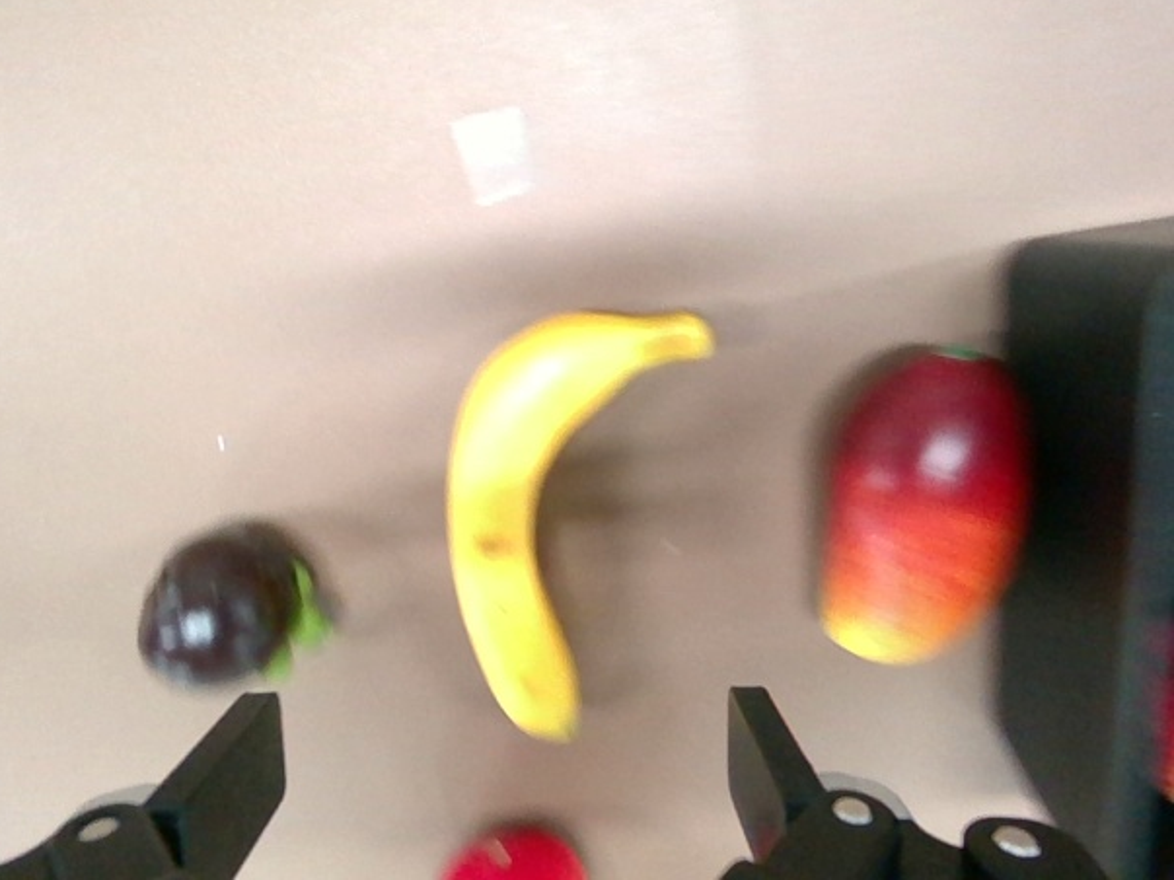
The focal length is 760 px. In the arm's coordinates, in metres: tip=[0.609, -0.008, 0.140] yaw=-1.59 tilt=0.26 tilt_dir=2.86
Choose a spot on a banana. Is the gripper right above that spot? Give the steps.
Banana: pixel (548, 378)
Going straight down, the gripper lands at: (555, 454)
Error right in the image ≈ 0.000 m
Error up in the image ≈ 0.040 m
Image right, in the arm's axes = (cos(yaw), sin(yaw)) = (cos(-1.59), sin(-1.59)) = (-0.019, -1.000)
Image up, in the arm's axes = (-sin(yaw), cos(yaw)) = (1.000, -0.019)
Move = error right × image right + error up × image up = 0.000 × (-0.019, -1.000) + 0.040 × (1.000, -0.019) = (0.040, -0.001) m
Target = tip + move = (0.609, -0.008) + (0.040, -0.001) = (0.649, -0.009) m
Length of the move = √(0.040² + (-0.001)²) = 0.040 m
Lined up (within 0.02 m)? 0.040 ≥ 0.02, so no
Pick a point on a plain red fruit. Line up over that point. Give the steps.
Plain red fruit: pixel (526, 851)
Going straight down, the gripper lands at: (555, 454)
Error right in the image ≈ -0.015 m
Error up in the image ≈ -0.184 m
Image right, in the arm's axes = (cos(yaw), sin(yaw)) = (cos(-1.59), sin(-1.59)) = (-0.019, -1.000)
Image up, in the arm's axes = (-sin(yaw), cos(yaw)) = (1.000, -0.019)
Move = error right × image right + error up × image up = -0.015 × (-0.019, -1.000) + (-0.184) × (1.000, -0.019) = (-0.184, 0.018) m
Target = tip + move = (0.609, -0.008) + (-0.184, 0.018) = (0.425, 0.010) m
Length of the move = √((-0.184)² + 0.018²) = 0.185 m
Lined up before the move (within 0.02 m)? 0.185 ≥ 0.02, so no
